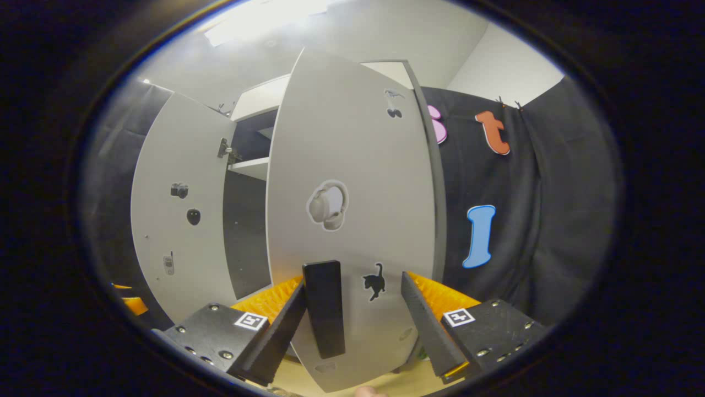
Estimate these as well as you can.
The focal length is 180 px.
* **distance camera to the surface at <332, 180>:** 171 mm
* **the surface at <462, 298> ↔ the surface at <332, 180> distance:** 159 mm
* **the surface at <462, 298> compared to the surface at <336, 251>, nearer:** The surface at <462, 298>
* **the surface at <287, 175> camera range:** 145 mm
* **the surface at <228, 159> depth (from camera):** 380 mm
